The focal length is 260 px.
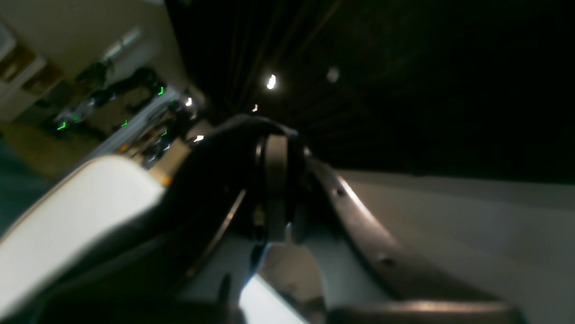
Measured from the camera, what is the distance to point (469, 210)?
1.81m

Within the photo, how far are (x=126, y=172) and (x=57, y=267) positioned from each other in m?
0.21

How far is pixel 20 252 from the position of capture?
45.4cm

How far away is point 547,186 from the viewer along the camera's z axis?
58.82 inches

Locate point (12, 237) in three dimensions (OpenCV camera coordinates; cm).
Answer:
(-49.8, 13.6, 45.2)

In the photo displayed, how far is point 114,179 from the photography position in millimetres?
464

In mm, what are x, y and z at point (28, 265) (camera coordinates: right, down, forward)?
(-472, 188, 456)

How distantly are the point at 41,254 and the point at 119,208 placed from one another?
0.16 metres

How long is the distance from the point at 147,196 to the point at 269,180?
45.5 centimetres

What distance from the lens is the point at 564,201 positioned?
1.42 metres

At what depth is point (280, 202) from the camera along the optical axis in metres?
0.10

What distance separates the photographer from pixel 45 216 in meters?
0.46

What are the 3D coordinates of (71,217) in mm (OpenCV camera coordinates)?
(-392, 101, 459)

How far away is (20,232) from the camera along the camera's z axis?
453mm

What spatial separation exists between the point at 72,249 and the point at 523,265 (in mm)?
2089

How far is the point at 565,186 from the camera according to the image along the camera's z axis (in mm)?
1427
